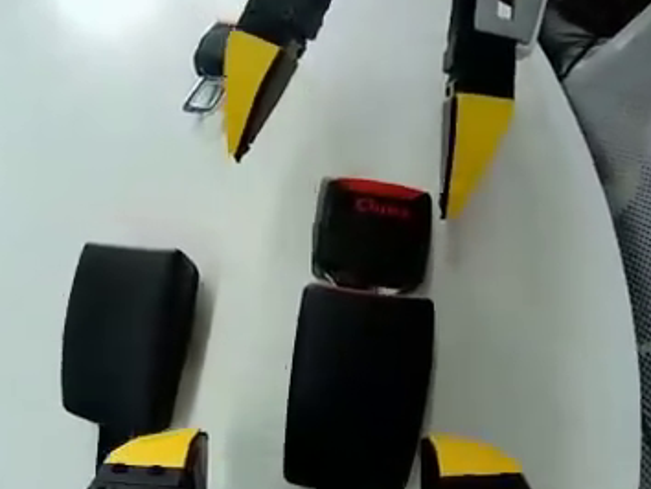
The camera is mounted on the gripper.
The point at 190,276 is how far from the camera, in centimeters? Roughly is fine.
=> About 15 cm from the camera.
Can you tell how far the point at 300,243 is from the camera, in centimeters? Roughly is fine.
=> About 18 cm from the camera.
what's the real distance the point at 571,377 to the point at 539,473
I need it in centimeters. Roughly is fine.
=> I'd say 5 cm.
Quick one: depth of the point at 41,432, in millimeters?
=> It's roughly 125 mm from the lens.
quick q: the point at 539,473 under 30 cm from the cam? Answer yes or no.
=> Yes
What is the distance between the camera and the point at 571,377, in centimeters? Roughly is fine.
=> The camera is 15 cm from the point at 571,377.
